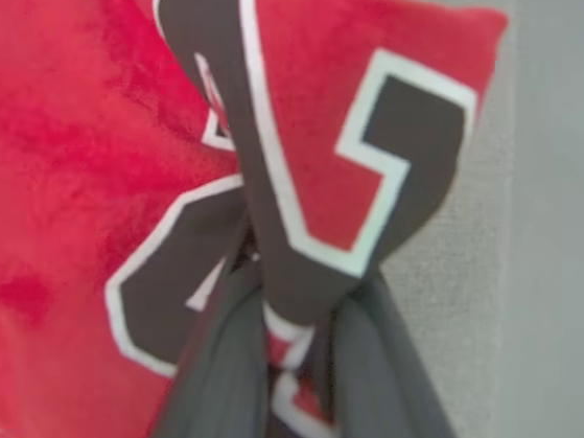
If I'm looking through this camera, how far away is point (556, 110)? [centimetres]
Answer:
The camera is 66.9 centimetres from point (556, 110).
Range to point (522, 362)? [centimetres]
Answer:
That's 67.7 centimetres.
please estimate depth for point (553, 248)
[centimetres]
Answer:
68.0 centimetres.
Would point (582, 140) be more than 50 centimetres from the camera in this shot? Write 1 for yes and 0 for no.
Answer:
1
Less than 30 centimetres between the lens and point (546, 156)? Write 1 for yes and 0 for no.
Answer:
0
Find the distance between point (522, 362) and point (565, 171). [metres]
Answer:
Somewhere around 0.257 metres.
